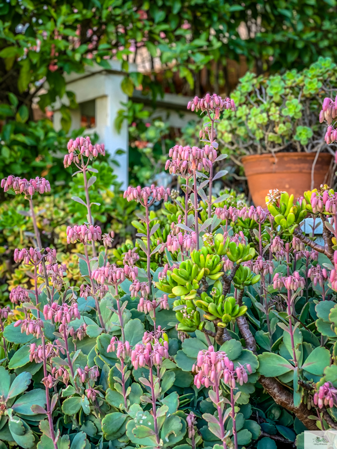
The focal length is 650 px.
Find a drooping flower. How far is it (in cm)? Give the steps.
Pixel: (147, 194)
Edge pixels: (124, 194), (169, 194)
Size in the image = 169 − 124 = 45 px
Actual size ≈ 6.6 cm
Distance from the camera = focal length × actual size ÷ size in the image = 650 × 6.6 ÷ 45 = 95.3 cm
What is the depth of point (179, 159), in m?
0.920
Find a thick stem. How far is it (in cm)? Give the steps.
Pixel: (88, 200)
Edge pixels: (81, 154), (95, 256)
Size in the image = √((95 − 81)² + (256 − 154)²) = 103 px
Actual size ≈ 16.0 cm
Distance from the camera = focal length × actual size ÷ size in the image = 650 × 16.0 ÷ 103 = 101.0 cm
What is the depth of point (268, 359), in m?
0.904
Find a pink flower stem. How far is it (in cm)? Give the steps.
Pixel: (211, 173)
Edge pixels: (209, 231), (210, 114)
Size in the image = √((210 − 209)² + (231 − 114)²) = 117 px
Actual size ≈ 18.0 cm
Distance from the camera = focal length × actual size ÷ size in the image = 650 × 18.0 ÷ 117 = 100.0 cm
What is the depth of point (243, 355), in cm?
90.8
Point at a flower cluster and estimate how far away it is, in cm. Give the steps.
Pixel: (218, 369)
Edge pixels: (193, 365), (250, 373)
Size in the image = √((250 − 193)² + (373 − 365)²) = 58 px
Actual size ≈ 7.1 cm
Distance from the camera = focal length × actual size ÷ size in the image = 650 × 7.1 ÷ 58 = 79.6 cm
